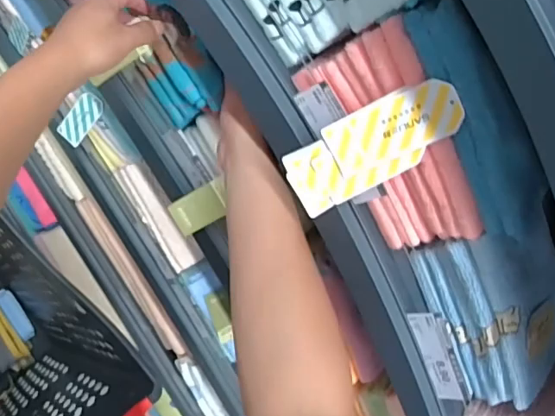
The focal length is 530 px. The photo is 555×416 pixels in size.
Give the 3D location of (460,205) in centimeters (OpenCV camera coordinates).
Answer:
(14.2, -0.5, 38.7)

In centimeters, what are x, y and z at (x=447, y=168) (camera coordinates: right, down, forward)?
(12.8, -3.0, 38.0)

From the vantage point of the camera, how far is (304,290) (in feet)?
1.371

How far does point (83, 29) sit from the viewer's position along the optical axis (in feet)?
1.294

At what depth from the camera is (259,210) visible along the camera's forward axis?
455mm

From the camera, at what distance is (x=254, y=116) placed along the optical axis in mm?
443

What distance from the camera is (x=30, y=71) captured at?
0.337 meters

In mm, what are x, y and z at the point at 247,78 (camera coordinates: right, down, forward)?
(-20, -105, 426)

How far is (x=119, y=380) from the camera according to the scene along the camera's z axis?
3.019ft

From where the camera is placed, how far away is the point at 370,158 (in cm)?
38.6

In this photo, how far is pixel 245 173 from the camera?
0.469 meters

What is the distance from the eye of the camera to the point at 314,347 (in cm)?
39.3
